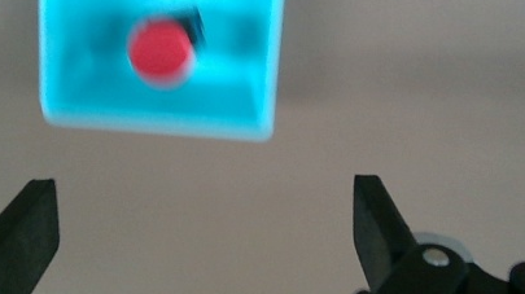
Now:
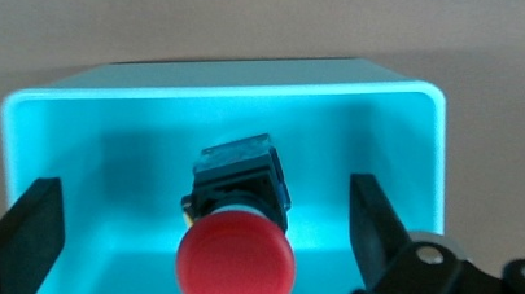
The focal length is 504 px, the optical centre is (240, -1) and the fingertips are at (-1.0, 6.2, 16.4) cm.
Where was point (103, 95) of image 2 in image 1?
out of view
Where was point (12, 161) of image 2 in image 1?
out of view
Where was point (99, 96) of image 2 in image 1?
out of view
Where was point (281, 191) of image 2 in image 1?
[197, 31]
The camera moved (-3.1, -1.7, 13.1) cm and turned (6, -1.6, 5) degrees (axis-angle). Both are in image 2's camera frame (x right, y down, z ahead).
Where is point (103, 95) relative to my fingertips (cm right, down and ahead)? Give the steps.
Same point in image 1: out of view, so can't triangulate
Depth ≈ 16.1 cm
Right of the camera = (x - centre x) × depth / focal length = (103 - 240) × 16.1 / 504 = -4.4 cm
Down from the camera = (y - centre y) × depth / focal length = (95 - (-1)) × 16.1 / 504 = 3.1 cm
Offset = (right, down, depth) - fingertips = (-4.4, 3.1, 16.1) - (-1.0, 6.2, 16.4) = (-3.4, -3.1, -0.3) cm
Between the fingers? no
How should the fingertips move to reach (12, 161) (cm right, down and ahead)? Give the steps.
Same point in image 1: out of view, so can't triangulate
Depth ≈ 16.3 cm
Right of the camera = (x - centre x) × depth / focal length = (12 - 240) × 16.3 / 504 = -7.4 cm
Down from the camera = (y - centre y) × depth / focal length = (161 - (-1)) × 16.3 / 504 = 5.2 cm
Offset = (right, down, depth) - fingertips = (-7.4, 5.2, 16.3) - (-1.0, 6.2, 16.4) = (-6.4, -1.0, -0.1) cm
Between the fingers? no
